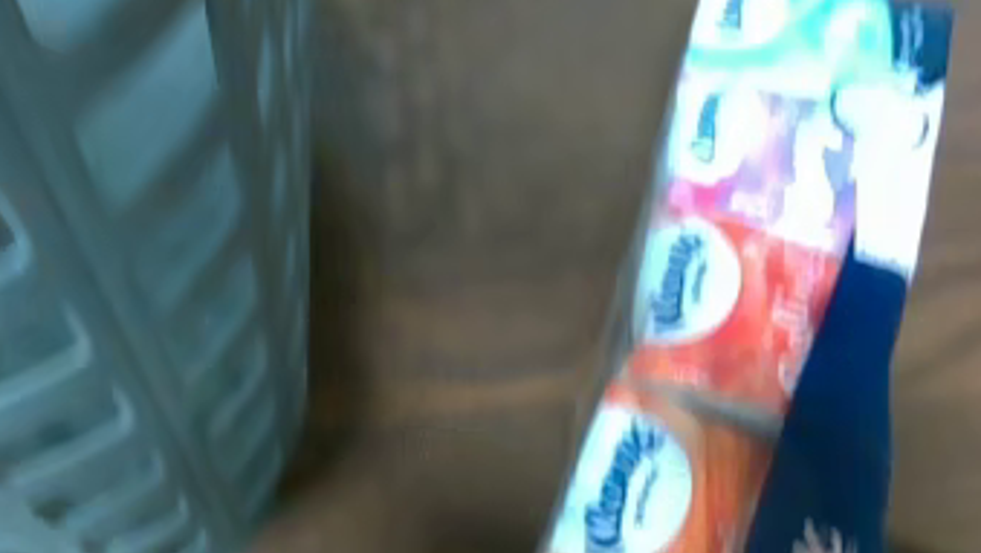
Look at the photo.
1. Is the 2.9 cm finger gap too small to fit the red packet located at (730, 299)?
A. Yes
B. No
A
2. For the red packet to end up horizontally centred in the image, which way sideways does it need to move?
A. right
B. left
B
